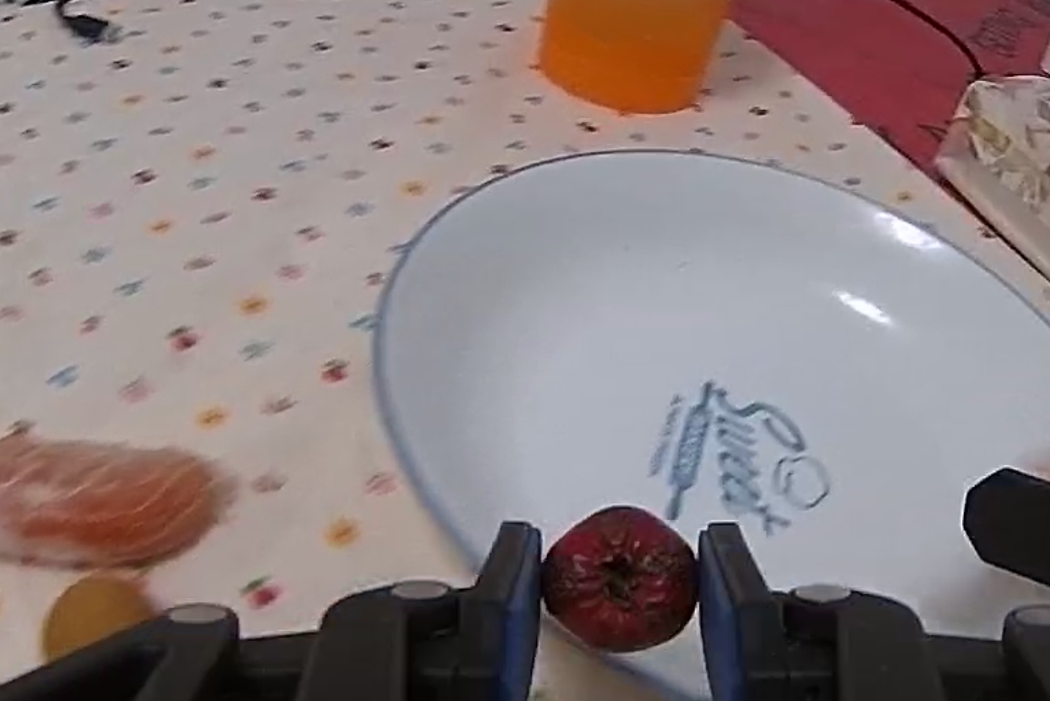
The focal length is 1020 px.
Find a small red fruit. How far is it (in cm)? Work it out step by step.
Location: (616, 575)
Edges: (572, 632), (674, 530)
Apparent span = sqrt((674 - 572)^2 + (632 - 530)^2) = 144 px
Actual span ≈ 2.0 cm
Depth = focal length * actual span / apparent span = 1020 * 2.0 / 144 = 14.2 cm
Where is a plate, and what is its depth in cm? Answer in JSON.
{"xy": [691, 339], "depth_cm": 31.0}
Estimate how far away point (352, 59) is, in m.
0.417
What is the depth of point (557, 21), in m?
0.426
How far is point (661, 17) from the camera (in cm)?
40.9
